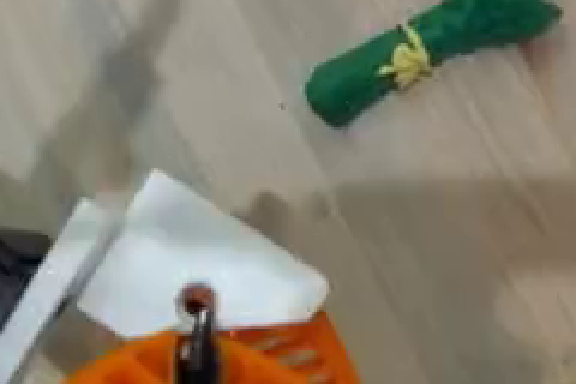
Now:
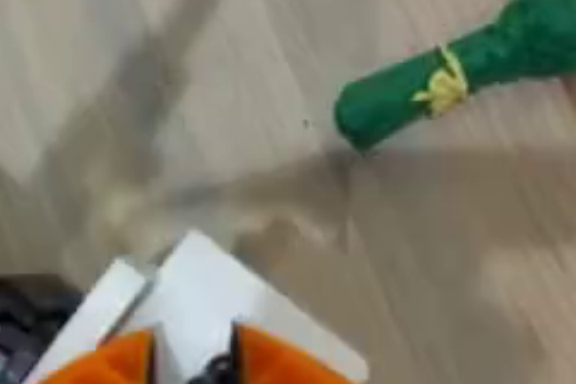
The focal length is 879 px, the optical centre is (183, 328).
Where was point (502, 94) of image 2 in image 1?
[464, 64]
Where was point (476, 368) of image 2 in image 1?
[461, 326]
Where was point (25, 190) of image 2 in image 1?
[22, 186]
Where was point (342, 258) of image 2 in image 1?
[325, 230]
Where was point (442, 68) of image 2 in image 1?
[403, 43]
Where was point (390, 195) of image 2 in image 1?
[366, 168]
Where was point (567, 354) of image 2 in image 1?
[547, 306]
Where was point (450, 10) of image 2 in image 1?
out of view
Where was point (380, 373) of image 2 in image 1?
[370, 338]
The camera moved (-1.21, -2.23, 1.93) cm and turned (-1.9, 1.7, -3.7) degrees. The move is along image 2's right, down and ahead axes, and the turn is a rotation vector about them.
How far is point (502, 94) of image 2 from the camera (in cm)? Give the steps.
Match in image 1: (464, 64)
Lens distortion: small
Without the rotation = (464, 64) rotated by (1.9, -1.7, 3.7) degrees = (456, 52)
Shift in x = 456 − 502 = -46 px
Pixels from centre = 456 − 183 = 273 px
Depth = (focal length × move right − pixels from centre × move ahead) ÷ shift = (879 × (-1.21) − 273 × 1.93) ÷ (-46) = (-1063.59 − 526.89) ÷ (-46) = -1590.48 ÷ (-46) = 34.6 cm
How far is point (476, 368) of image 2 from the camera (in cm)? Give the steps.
Match in image 1: (461, 326)
Lens distortion: small
Without the rotation = (461, 326) rotated by (1.9, -1.7, 3.7) degrees = (433, 314)
Shift in y = 314 − 368 = -54 px
Pixels from centre = 314 − 328 = -14 px
Depth = (focal length × move down − pixels from centre × move ahead) ÷ shift = (879 × (-2.23) − (-14) × 1.93) ÷ (-54) = (-1960.17 − (-27.02)) ÷ (-54) = -1933.15 ÷ (-54) = 35.8 cm
